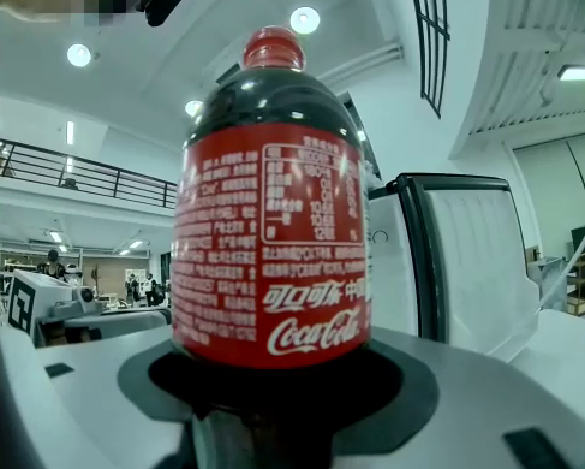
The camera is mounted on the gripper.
Q: So is the bottle @ (272, 253) further from the camera than 8 cm, would you say? Return a boolean.
A: False
Q: is the point at (311, 171) behind the point at (400, 178) depth-wise
Return a boolean.
A: False
Q: How far does the point at (404, 112) lie from the point of view of this shot, in centimetres? Reply in plain English.
A: Maybe 262.3 cm.
Q: how much further is the point at (424, 137) than the point at (273, 123) from the cam
Report lengths in centimetres. Reply in plain English.
A: 242.6 cm behind.
